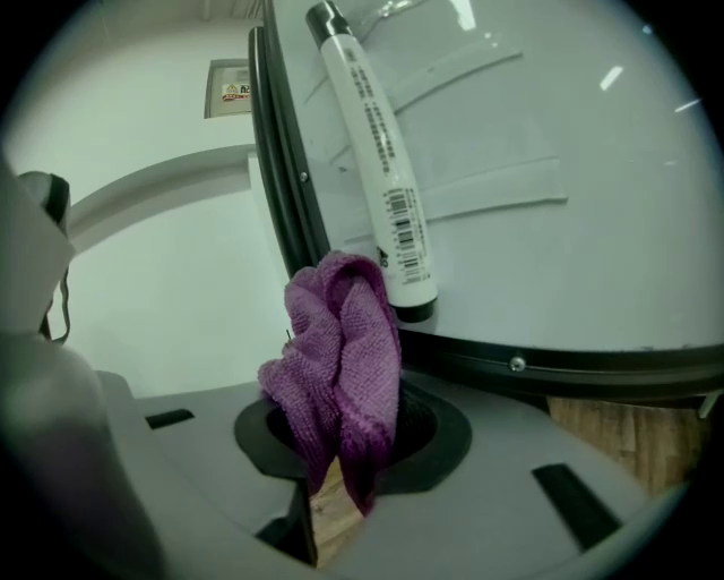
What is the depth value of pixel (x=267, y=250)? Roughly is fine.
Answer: Around 33 inches
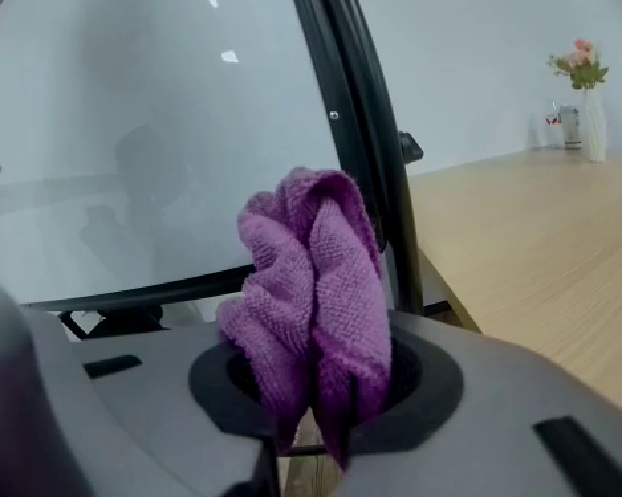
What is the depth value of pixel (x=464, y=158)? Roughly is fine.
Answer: Around 22 inches
